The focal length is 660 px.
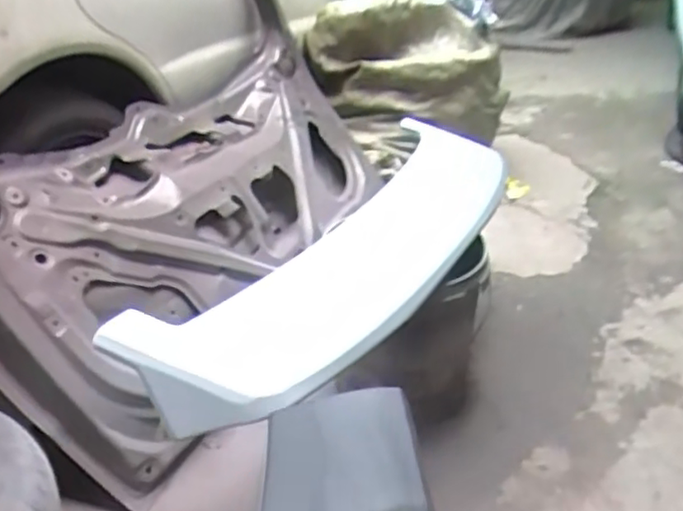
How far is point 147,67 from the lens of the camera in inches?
54.66

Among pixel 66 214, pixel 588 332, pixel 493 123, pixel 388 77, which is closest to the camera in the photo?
pixel 66 214

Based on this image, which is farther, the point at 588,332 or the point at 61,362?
the point at 588,332

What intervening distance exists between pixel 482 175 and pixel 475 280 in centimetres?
31.6

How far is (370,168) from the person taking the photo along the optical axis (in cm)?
191.6

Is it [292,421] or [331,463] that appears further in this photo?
[292,421]

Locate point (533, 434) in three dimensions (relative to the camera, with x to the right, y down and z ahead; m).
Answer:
(0.334, 0.313, 1.153)

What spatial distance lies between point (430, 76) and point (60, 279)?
118.4 cm

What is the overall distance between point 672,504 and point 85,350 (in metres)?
0.931

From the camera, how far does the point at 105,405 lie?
3.334 feet

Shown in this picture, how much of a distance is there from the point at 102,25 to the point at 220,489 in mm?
895

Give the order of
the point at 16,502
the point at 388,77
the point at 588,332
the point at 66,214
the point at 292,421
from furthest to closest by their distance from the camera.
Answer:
the point at 388,77 → the point at 588,332 → the point at 66,214 → the point at 16,502 → the point at 292,421

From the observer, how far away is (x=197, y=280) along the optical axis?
1.214m

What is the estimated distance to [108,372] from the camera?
1026 millimetres

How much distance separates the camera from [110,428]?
101.5 centimetres

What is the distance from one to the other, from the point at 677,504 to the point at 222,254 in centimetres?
87.4

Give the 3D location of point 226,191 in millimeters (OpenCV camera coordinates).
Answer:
(-234, -130, 1347)

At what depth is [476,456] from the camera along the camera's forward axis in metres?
1.120

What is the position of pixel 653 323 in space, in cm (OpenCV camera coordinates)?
(67.8, 14.8, 143.7)

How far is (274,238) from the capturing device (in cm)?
147.5

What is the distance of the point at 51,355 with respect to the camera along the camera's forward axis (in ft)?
3.223

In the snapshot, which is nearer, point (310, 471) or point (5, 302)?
point (310, 471)

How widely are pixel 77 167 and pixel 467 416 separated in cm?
86.2
